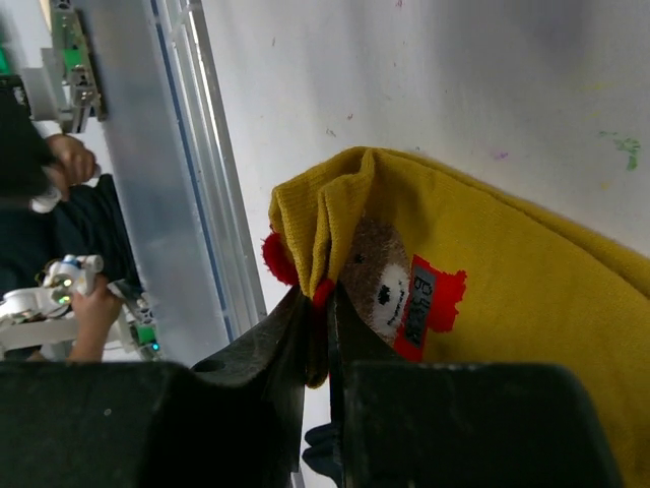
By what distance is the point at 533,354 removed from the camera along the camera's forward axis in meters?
0.105

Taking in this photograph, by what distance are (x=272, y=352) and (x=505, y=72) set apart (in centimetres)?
9.0

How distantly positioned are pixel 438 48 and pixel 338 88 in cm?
5.0

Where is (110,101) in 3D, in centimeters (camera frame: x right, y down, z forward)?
(-31.8, -20.1, 56.3)

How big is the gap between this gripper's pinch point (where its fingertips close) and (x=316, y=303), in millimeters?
26

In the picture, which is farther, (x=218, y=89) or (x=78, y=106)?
(x=78, y=106)

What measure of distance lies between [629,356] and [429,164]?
0.074 m

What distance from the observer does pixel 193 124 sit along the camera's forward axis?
29.7 cm

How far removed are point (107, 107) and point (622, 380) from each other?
27.31 inches

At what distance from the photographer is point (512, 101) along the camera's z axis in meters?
0.102

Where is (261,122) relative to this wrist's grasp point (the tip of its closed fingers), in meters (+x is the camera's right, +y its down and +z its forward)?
(-0.033, -0.083, 0.065)

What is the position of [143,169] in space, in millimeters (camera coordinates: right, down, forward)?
(-229, -88, 480)

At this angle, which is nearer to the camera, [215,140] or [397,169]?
[397,169]

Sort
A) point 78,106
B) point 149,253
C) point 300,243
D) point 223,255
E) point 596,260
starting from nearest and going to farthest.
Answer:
point 596,260, point 300,243, point 223,255, point 149,253, point 78,106

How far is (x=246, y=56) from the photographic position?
211 millimetres

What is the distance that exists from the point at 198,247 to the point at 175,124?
4.18 inches

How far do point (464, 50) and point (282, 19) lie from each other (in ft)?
0.327

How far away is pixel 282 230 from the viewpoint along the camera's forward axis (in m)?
0.130

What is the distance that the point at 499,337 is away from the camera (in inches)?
4.40

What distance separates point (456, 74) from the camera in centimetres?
11.3

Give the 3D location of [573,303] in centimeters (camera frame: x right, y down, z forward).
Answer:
(5.8, 1.5, 9.5)

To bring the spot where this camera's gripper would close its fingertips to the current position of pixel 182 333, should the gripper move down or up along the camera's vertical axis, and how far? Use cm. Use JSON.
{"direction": "down", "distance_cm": 10.4}

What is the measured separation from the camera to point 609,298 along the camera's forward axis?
8.9cm

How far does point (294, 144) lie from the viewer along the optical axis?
19.3 cm

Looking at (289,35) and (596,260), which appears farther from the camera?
(289,35)

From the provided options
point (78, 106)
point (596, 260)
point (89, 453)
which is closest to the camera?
point (89, 453)

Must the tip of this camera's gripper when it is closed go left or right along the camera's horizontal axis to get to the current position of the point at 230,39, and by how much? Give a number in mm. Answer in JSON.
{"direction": "left", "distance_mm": 52}
